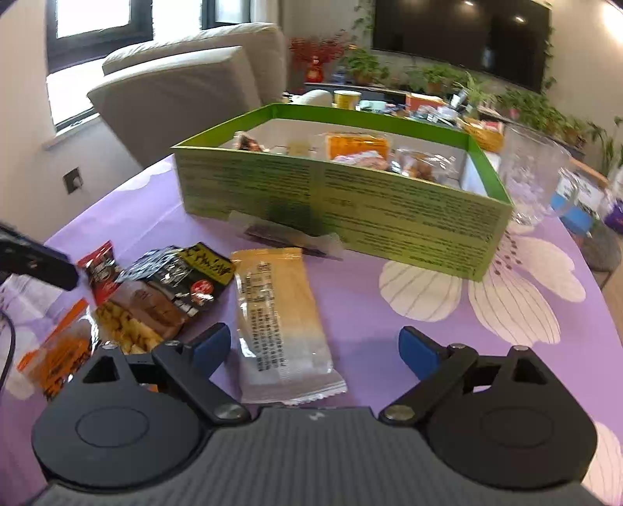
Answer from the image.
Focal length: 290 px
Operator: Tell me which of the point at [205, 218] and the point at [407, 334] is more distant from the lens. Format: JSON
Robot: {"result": "point at [205, 218]"}
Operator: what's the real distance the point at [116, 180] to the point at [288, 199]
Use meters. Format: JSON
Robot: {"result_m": 1.293}
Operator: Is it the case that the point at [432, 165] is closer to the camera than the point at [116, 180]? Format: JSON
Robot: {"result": true}
